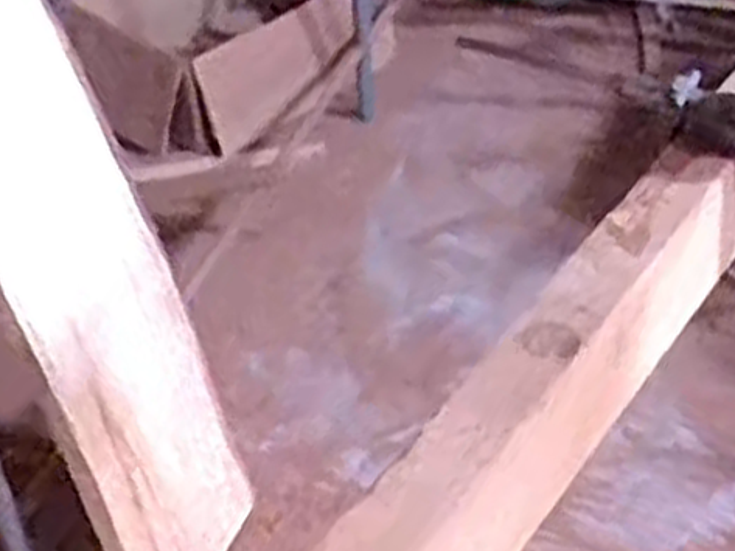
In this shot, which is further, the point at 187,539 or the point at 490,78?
the point at 490,78

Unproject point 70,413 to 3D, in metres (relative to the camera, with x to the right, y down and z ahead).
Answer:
(-0.311, 0.145, 1.256)

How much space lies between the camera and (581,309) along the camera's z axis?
47.6cm

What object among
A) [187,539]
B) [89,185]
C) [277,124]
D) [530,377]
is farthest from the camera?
[277,124]

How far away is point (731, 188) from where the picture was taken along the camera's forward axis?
57.0 centimetres

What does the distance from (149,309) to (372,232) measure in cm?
77.3

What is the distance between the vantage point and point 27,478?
1.321 meters

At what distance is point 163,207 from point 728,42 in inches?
42.52

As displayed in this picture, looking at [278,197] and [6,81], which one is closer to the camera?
[6,81]

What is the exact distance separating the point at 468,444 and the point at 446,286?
57.33 inches

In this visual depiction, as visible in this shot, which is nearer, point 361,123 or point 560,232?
point 560,232

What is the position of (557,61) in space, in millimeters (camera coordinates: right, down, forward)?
(350, -397, 2239)

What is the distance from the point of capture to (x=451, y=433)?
42.1 centimetres

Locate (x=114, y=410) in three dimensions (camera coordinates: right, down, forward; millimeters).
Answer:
(-277, 148, 1311)

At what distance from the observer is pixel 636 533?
153.1cm

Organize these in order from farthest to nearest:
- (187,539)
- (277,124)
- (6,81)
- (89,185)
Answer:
(277,124) > (187,539) > (89,185) > (6,81)

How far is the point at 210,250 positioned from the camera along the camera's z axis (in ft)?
6.560

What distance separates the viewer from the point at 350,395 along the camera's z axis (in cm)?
173.5

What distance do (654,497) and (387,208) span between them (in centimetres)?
68.7

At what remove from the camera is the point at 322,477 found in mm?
1597

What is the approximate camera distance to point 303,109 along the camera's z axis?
212.9 cm

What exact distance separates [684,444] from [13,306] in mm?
919

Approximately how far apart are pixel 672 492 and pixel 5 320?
2.898 feet
